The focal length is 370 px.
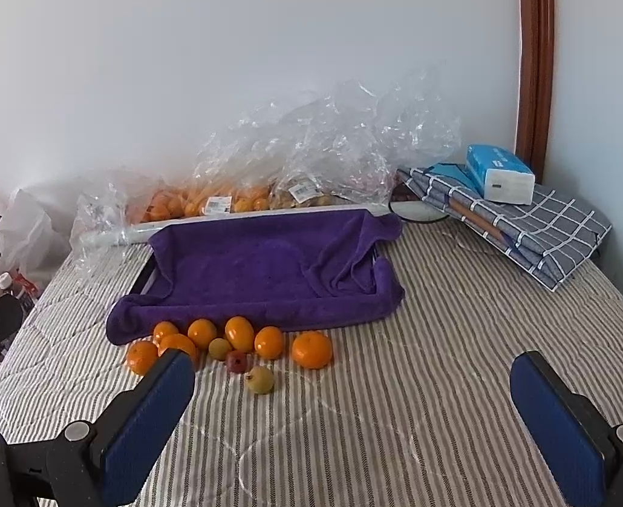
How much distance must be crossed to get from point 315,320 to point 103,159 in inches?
23.98

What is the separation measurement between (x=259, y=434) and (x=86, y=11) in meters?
0.801

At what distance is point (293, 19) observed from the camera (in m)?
0.586

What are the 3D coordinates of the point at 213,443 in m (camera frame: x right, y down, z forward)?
(-0.096, 0.177, 0.310)

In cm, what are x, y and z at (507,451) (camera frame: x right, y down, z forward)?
(16.7, 17.7, 26.2)

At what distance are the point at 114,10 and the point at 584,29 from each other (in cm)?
89.1

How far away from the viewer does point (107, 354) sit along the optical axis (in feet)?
1.369

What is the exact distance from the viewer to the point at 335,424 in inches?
12.48

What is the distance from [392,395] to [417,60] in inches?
23.75

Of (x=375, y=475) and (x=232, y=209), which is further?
(x=232, y=209)

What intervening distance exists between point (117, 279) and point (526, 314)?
598 mm

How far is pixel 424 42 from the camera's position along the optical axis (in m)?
0.612

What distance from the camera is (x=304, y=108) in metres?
0.656

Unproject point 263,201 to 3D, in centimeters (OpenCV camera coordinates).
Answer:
(-8.6, -9.2, 65.6)

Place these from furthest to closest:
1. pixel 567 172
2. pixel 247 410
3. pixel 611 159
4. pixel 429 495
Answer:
pixel 567 172 > pixel 611 159 > pixel 247 410 > pixel 429 495

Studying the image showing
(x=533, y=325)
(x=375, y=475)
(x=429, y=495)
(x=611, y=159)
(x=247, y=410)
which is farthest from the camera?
(x=611, y=159)

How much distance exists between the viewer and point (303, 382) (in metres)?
0.364

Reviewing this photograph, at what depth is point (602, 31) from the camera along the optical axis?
397mm

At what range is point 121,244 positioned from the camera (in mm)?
619

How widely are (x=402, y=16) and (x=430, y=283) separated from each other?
1.641 feet

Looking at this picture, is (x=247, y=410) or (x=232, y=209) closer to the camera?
(x=247, y=410)

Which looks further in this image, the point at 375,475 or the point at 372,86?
the point at 372,86

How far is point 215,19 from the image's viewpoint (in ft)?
1.892
